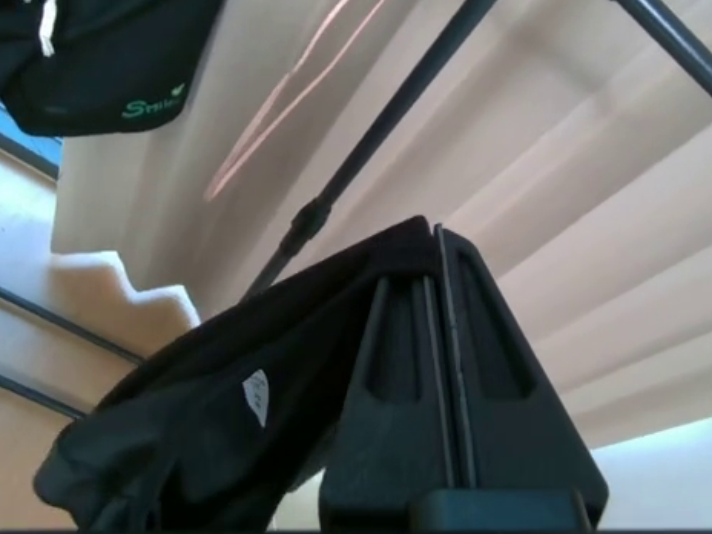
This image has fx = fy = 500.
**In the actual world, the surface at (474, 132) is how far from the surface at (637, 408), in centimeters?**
72.0cm.

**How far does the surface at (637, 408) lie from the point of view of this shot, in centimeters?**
102.2cm.

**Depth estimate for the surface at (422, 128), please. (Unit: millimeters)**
813mm.

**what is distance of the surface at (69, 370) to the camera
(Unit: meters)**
1.141m.

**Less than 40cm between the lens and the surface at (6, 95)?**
No.

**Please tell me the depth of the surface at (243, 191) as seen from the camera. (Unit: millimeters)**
1024mm.

